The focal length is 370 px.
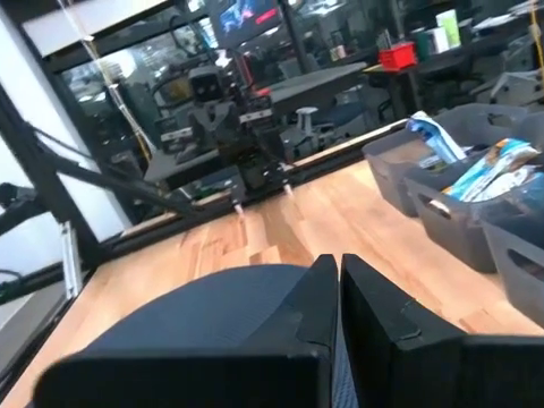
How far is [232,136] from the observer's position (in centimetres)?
55.4

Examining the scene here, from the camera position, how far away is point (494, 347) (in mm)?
33

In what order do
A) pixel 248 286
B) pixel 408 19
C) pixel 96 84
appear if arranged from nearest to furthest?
pixel 248 286 → pixel 408 19 → pixel 96 84

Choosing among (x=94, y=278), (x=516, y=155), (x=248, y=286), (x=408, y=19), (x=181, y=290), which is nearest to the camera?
(x=516, y=155)

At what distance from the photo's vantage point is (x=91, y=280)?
703 millimetres

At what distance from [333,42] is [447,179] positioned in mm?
3683

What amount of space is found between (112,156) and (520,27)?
360.4 centimetres

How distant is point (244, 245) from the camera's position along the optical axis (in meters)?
0.591

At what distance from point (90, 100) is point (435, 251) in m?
3.877

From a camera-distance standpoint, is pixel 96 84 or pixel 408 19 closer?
pixel 408 19

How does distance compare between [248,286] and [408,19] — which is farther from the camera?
[408,19]

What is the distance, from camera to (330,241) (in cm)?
49.8

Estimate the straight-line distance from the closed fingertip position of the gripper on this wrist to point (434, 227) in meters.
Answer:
0.322

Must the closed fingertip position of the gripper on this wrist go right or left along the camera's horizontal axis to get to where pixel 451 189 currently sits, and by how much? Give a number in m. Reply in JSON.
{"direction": "right", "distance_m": 0.182}

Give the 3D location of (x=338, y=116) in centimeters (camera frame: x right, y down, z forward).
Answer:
(68.5, -90.0, 371.9)

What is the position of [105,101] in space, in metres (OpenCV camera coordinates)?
(-1.586, -0.985, 3.646)

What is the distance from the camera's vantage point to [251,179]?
745 mm

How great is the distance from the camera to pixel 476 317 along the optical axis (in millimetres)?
286

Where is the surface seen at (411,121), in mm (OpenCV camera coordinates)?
(213, -125, 542)

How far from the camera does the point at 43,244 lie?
10.455ft

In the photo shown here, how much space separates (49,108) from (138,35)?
1.040 metres

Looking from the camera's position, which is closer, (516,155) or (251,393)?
(251,393)

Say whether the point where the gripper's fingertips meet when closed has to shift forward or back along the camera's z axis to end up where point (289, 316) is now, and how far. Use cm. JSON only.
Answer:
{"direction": "back", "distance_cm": 4.1}

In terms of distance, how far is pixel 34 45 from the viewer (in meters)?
3.350

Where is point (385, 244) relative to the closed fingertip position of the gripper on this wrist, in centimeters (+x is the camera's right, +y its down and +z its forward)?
(12.1, 3.0, 33.3)

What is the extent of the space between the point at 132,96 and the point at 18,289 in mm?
3238

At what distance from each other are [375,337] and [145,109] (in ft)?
13.019
